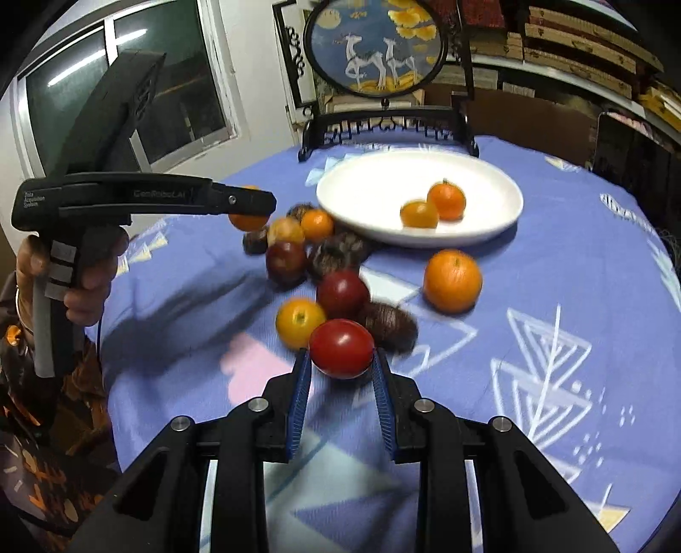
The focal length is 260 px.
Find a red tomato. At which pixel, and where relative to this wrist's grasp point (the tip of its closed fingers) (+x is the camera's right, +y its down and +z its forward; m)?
[342, 348], offset (-0.001, -0.011, -0.019)

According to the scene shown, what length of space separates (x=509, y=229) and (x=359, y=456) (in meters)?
0.272

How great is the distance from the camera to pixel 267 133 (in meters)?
1.258

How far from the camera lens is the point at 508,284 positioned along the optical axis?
0.646 feet

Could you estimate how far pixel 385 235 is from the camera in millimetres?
223

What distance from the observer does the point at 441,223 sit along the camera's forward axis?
26.1cm

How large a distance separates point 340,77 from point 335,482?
0.645 metres

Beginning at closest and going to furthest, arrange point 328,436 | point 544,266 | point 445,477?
point 445,477 → point 328,436 → point 544,266

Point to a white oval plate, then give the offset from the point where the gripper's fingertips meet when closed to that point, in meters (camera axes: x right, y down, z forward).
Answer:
[374,191], offset (0.043, -0.170, 0.207)

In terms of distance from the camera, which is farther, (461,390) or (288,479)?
(461,390)

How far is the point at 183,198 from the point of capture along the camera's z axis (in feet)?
0.323

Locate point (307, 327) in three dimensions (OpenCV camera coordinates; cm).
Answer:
(-2.2, 2.4, 16.4)

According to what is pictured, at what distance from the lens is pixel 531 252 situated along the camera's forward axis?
219 mm

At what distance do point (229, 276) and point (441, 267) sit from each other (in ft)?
0.677

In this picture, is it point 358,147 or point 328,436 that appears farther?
point 358,147

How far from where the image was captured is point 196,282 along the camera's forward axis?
0.262 metres

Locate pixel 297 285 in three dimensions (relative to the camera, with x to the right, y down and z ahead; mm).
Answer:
(-40, -4, 235)

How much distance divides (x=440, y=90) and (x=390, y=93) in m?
0.795

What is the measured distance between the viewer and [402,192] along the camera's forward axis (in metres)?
0.323

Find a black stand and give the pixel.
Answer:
[379,47]
